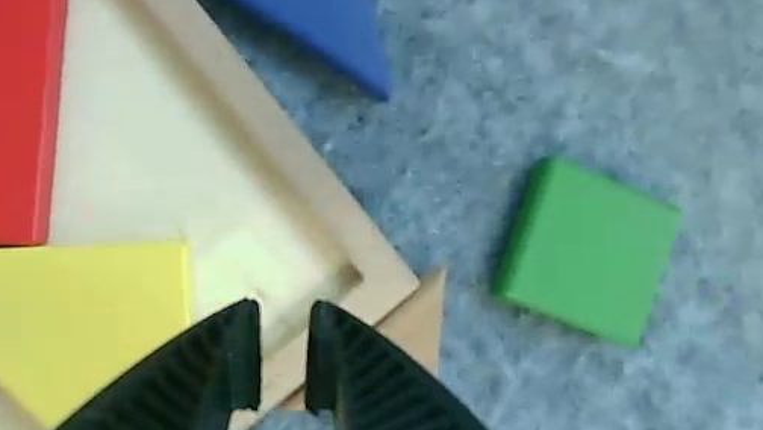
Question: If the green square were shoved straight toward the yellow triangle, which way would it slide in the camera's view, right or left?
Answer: Left

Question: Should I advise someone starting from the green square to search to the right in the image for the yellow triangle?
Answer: No

